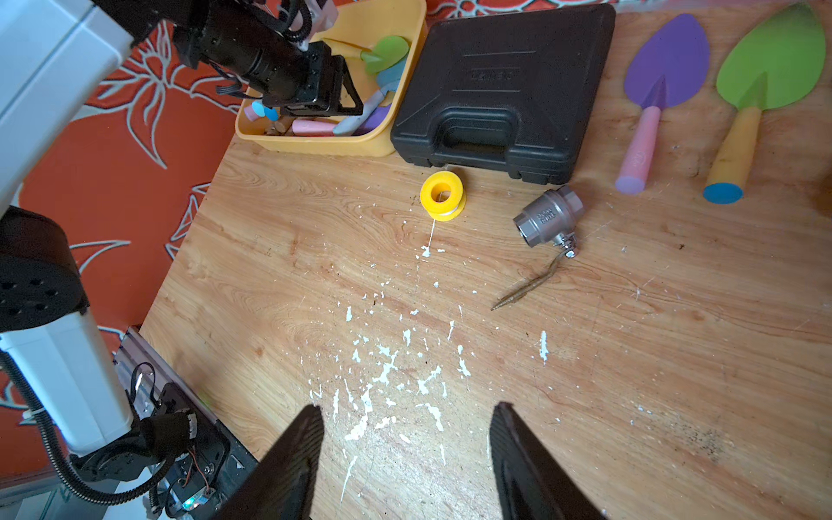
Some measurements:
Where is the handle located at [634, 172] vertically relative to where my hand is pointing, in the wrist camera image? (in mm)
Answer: 26 mm up
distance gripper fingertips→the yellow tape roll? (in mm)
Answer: 344 mm
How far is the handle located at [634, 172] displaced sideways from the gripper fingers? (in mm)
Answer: 223 mm to the right
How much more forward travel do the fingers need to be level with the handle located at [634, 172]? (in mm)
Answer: 231 mm
